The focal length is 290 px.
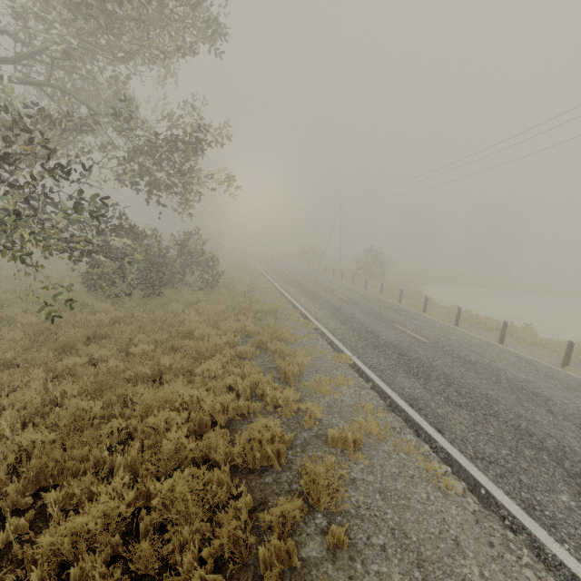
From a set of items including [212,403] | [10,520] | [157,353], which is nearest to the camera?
[10,520]

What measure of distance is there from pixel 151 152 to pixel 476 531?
41.5 ft

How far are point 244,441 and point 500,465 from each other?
4308 mm

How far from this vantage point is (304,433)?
550 cm

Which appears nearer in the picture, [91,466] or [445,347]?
[91,466]

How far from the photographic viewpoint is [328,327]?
475 inches

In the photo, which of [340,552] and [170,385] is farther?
[170,385]

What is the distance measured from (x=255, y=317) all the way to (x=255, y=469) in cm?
874

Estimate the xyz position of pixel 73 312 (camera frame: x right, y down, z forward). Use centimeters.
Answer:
(-805, 82, 1076)

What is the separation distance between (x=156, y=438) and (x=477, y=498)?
5.17 metres

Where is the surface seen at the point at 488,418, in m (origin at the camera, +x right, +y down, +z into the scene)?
(4.25, 2.74, 6.23)

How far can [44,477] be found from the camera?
154 inches

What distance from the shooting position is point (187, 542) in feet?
11.1

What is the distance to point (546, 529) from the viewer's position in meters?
3.81

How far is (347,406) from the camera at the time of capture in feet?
21.6

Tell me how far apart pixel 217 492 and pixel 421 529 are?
109 inches

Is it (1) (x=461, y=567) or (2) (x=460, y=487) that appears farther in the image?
(2) (x=460, y=487)

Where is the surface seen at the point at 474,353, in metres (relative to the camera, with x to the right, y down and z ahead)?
(6.52, 2.24, 10.30)

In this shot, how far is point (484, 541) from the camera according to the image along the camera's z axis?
147 inches

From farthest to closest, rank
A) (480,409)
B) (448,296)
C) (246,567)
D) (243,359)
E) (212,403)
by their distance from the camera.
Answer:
(448,296), (243,359), (480,409), (212,403), (246,567)

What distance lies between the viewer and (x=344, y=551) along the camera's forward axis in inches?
136
